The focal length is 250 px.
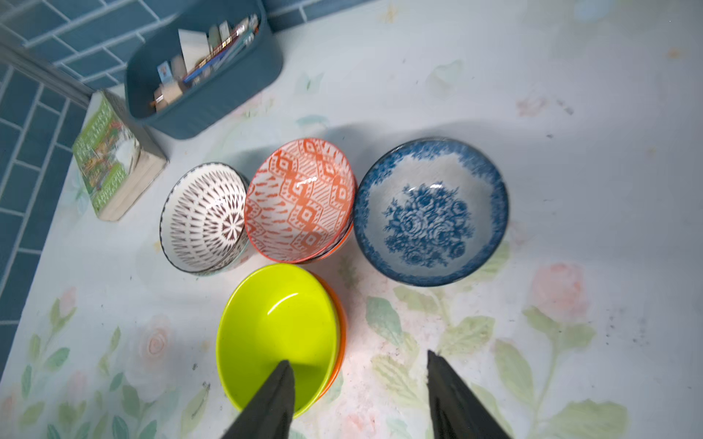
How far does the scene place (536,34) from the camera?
297mm

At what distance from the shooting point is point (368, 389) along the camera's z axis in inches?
9.74

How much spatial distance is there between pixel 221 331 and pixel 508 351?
0.855ft

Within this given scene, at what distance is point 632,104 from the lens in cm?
24.8

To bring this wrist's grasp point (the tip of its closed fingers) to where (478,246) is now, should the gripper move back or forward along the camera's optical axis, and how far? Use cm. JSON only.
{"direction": "forward", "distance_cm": 10.3}

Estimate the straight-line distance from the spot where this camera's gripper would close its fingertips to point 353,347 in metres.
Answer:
0.180

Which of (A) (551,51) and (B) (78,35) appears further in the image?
(B) (78,35)

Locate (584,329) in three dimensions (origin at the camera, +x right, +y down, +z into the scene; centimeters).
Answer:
(19.7, 8.2, 21.2)

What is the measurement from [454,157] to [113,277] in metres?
0.525

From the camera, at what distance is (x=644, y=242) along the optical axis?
215 mm

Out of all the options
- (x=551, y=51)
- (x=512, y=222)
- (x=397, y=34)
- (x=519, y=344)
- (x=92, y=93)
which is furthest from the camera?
(x=92, y=93)

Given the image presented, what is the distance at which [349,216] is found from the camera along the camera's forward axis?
0.223 meters

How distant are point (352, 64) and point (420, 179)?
22.8 cm

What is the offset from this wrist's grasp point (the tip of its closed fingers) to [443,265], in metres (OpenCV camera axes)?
(0.077, -0.020, 0.120)

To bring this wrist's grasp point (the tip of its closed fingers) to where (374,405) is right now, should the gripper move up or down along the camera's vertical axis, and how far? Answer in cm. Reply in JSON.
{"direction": "down", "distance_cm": 11.2}

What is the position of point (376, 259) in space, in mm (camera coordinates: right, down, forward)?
(18, 25, 207)

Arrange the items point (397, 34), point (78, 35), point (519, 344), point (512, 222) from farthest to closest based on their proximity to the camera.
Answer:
point (78, 35) → point (397, 34) → point (512, 222) → point (519, 344)

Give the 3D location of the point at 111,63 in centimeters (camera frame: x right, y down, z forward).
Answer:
(-49.6, -31.1, 50.3)

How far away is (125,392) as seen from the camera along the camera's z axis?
33.1 cm

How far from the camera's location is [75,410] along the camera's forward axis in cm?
34.9

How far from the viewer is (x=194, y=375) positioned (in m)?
0.308

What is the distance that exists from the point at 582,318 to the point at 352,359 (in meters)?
0.212

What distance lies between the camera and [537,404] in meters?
0.208

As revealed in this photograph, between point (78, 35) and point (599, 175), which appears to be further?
point (78, 35)

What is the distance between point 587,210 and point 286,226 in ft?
0.986

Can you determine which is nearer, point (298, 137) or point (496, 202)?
point (496, 202)

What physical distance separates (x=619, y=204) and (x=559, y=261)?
7.4cm
